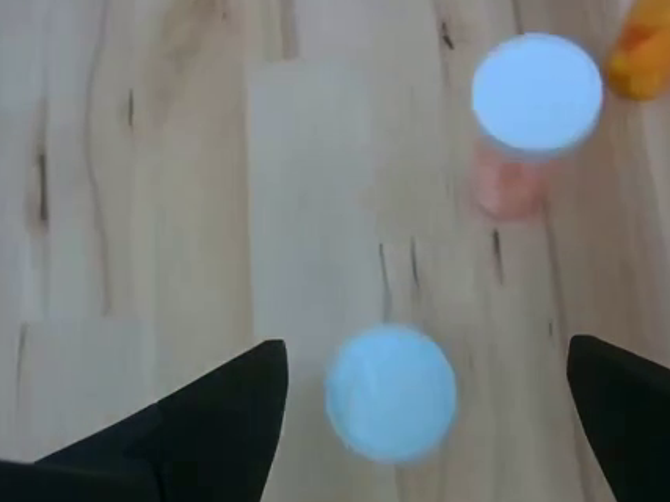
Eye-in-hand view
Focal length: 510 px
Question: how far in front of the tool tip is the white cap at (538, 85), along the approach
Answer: Roughly 1.3 centimeters

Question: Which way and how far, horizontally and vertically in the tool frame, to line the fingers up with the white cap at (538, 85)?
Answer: 2.2 centimeters right, 5.6 centimeters up

